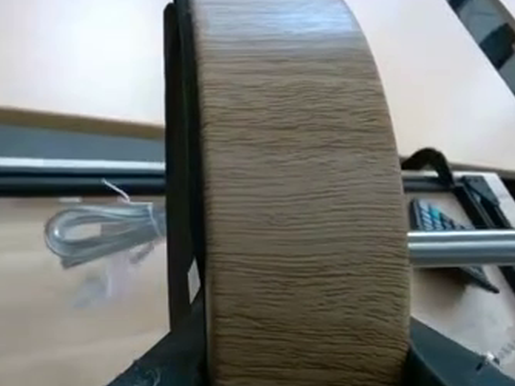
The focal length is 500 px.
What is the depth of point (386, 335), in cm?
8.3
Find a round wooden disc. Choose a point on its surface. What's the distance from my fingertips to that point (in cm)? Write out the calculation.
Where the fingertips would meet: pixel (302, 325), depth ≈ 11.0 cm
Round wooden disc: pixel (306, 220), depth ≈ 8.3 cm
Forward = object depth - fingertip depth = 8.3 - 11.0 = -2.7 cm
Right of the fingertips ≈ -0.2 cm
Down from the fingertips ≈ -2.2 cm
Distance = √(forward² + right² + down²) = √((-2.7)² + (-0.2)² + (-2.2)²) = 3.5 cm
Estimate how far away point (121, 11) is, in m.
0.69
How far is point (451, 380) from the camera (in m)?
0.07
